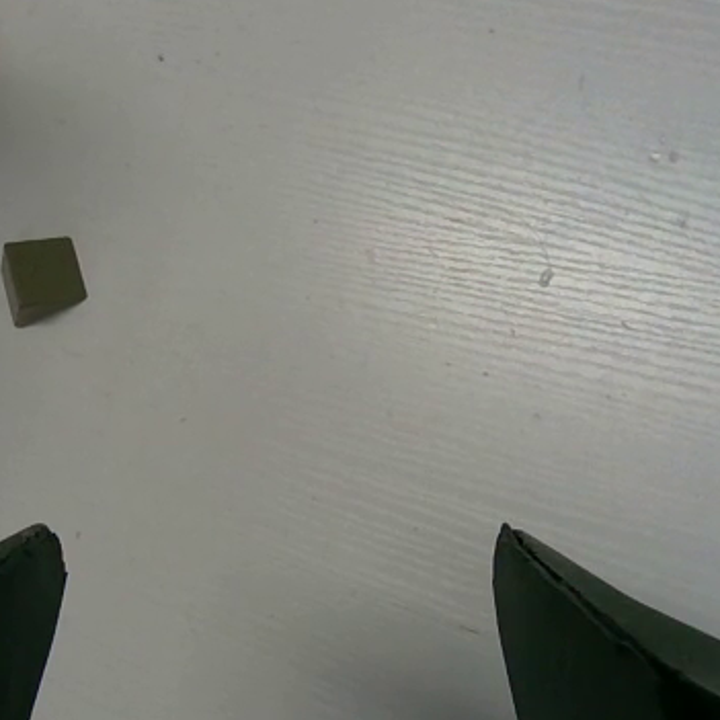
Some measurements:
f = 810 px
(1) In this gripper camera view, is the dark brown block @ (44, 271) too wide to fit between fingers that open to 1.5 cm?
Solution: Yes
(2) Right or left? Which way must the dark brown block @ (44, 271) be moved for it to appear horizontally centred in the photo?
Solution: Right
